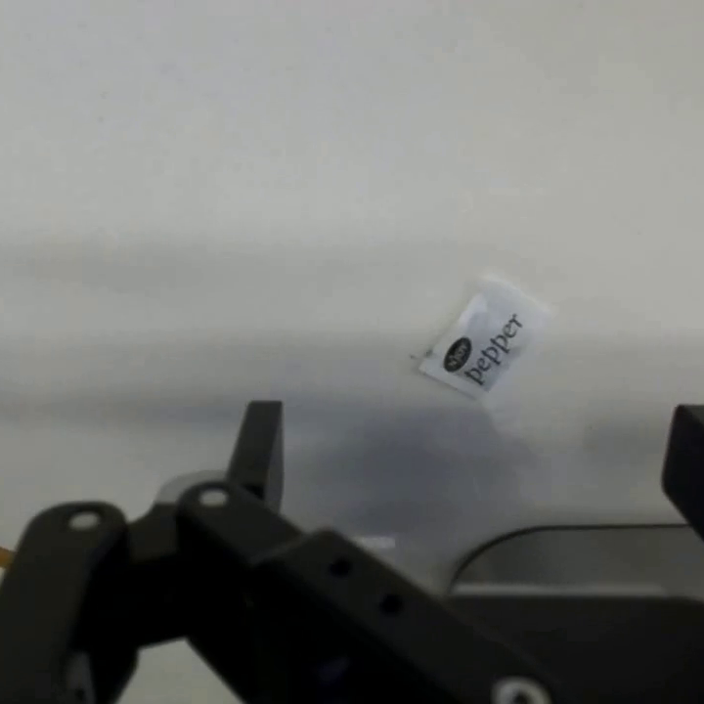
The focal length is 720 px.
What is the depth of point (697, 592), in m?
0.27
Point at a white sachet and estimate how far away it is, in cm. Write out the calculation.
Position in the image: (490, 338)
Edges: (450, 386), (521, 289)
Span in the image = sqrt((521 - 450)**2 + (386 - 289)**2) = 120 px
Actual span ~ 3.9 cm
Depth = focal length * actual span / span in the image = 720 * 3.9 / 120 = 23.4 cm
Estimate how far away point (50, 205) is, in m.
0.19
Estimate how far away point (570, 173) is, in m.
0.20
